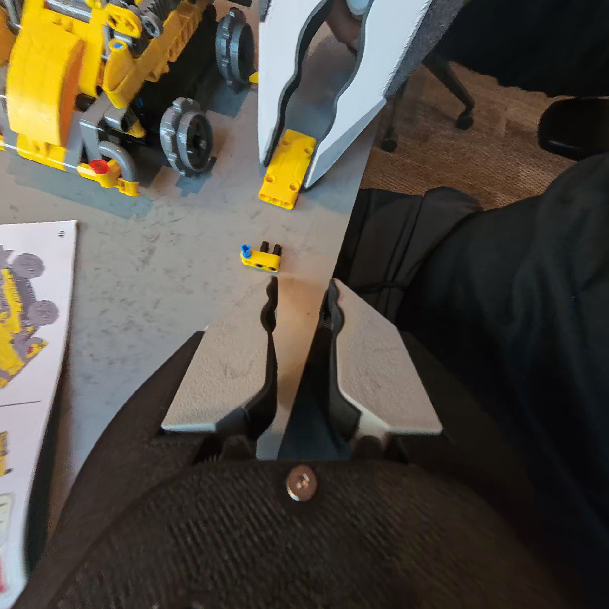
Checking: how far is the point at (47, 16) from my camera right now? Tell me briefly. -> 4.9 inches.
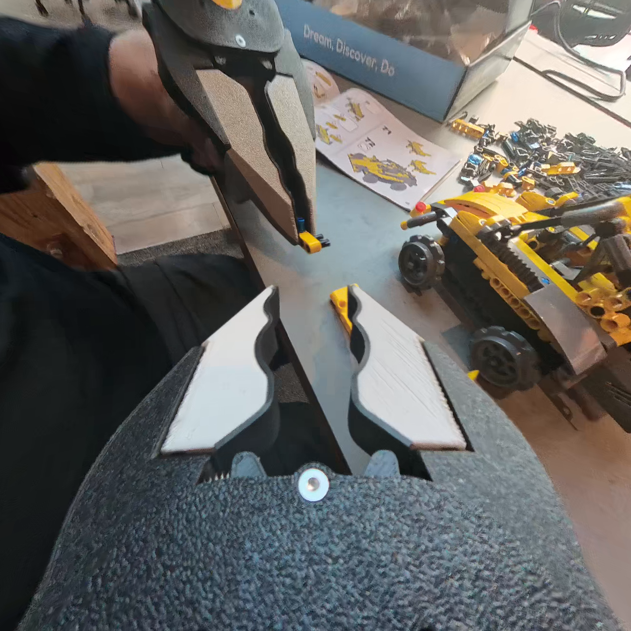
Checking: how far is the point at (172, 485) from my camera right now? Tell me briefly. -> 2.2 inches.
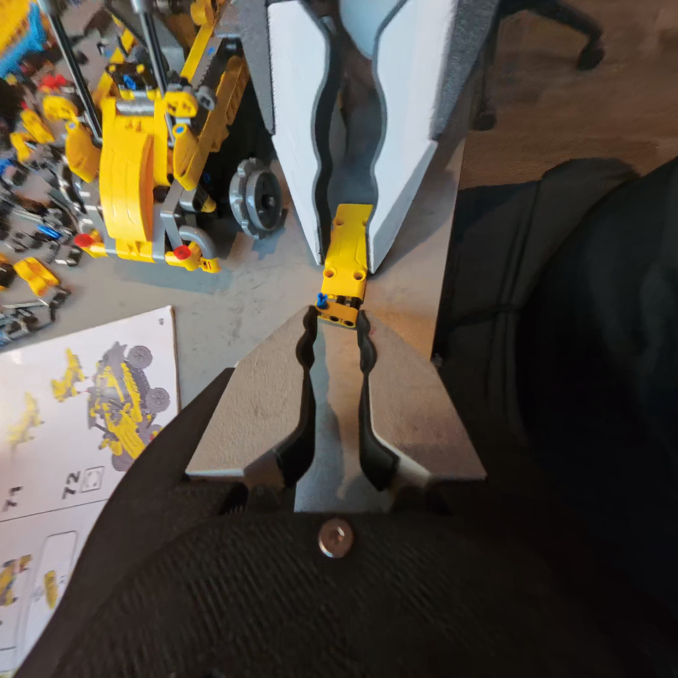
Checking: how far is the point at (626, 483) from my camera right now? Tell me briefly. -> 6.1 inches.
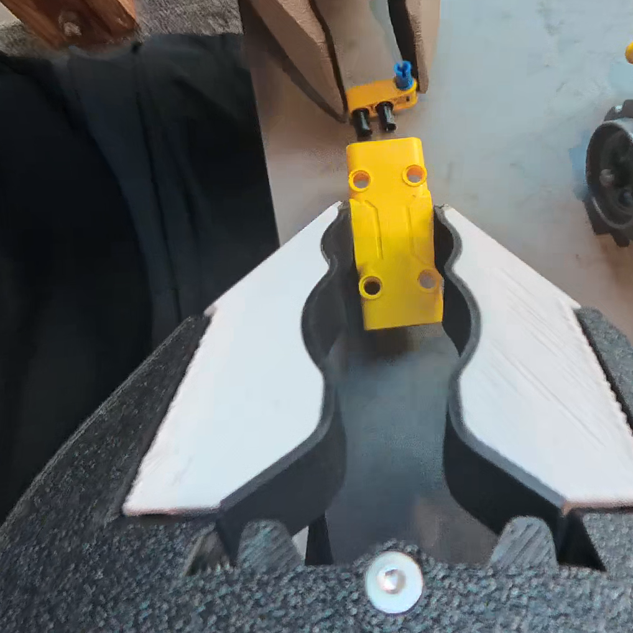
Checking: how far is the point at (179, 415) from my camera right now? Tell me briefly. -> 3.2 inches.
